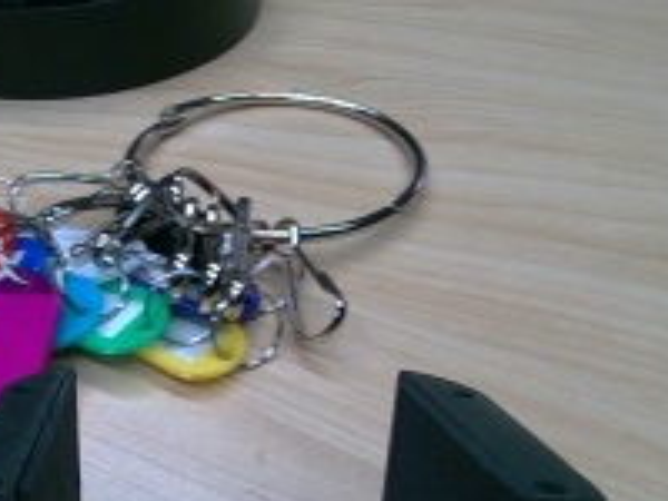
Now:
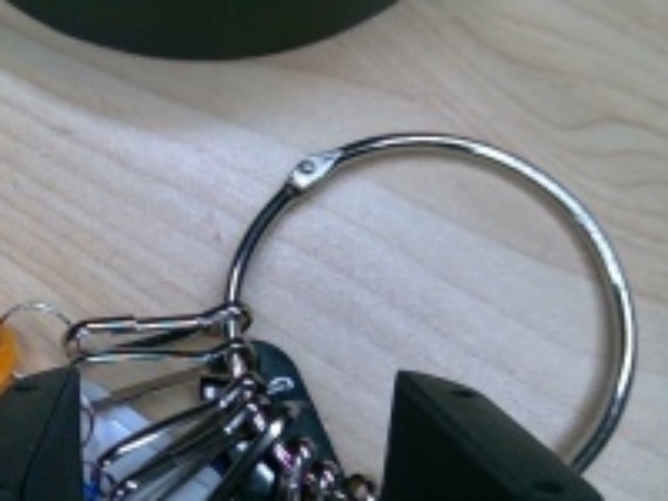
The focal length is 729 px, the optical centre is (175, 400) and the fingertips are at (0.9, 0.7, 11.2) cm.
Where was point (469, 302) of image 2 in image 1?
[304, 160]
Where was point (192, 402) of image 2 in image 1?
[113, 219]
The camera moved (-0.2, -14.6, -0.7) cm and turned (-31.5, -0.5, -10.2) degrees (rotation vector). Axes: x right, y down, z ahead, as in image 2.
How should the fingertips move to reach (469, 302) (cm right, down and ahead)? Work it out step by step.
Match in image 1: (304, 160)
Lens distortion: small
With the camera's turn undone = (304, 160) rotated by (31.5, 0.5, 10.2) degrees = (476, -409)
Parallax in y = -409 − 302 = -711 px
Pixels from centre = -409 − 400 = -809 px
Depth = (focal length × move down − pixels from centre × move ahead) / parallax = (729 × (-14.6) − (-809) × (-0.7)) / (-711) = (-10643.4 − 566.3) / (-711) = -11209.7 / (-711) = 15.8 cm
Right of the camera = (x − centre x) × depth / focal length = (469 − 175) × 15.8 / 729 = 6.4 cm
Down from the camera = (y − centre y) × depth / focal length = (302 − 400) × 15.8 / 729 = -2.1 cm
From the fingertips = (right, down, depth) − fingertips = (6.4, -2.1, 15.8) − (0.9, 0.7, 11.2) = (5.5, -2.8, 4.6) cm
If I closed now, would that point be between the fingertips? no
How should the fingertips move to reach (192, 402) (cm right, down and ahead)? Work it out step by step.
Match in image 1: (113, 219)
Lens distortion: small
With the camera's turn undone = (113, 219) rotated by (31.5, 0.5, 10.2) degrees = (188, -350)
Parallax in y = -350 − 402 = -752 px
Pixels from centre = -350 − 400 = -750 px
Depth = (focal length × move down − pixels from centre × move ahead) / parallax = (729 × (-14.6) − (-750) × (-0.7)) / (-752) = (-10643.4 − 525) / (-752) = -11168.4 / (-752) = 14.9 cm
Right of the camera = (x − centre x) × depth / focal length = (192 − 175) × 14.9 / 729 = 0.3 cm
Down from the camera = (y − centre y) × depth / focal length = (402 − 400) × 14.9 / 729 = 0.0 cm
From the fingertips = (right, down, depth) − fingertips = (0.3, 0.0, 14.9) − (0.9, 0.7, 11.2) = (-0.6, -0.7, 3.7) cm
If I closed now, would that point be between the fingertips? no
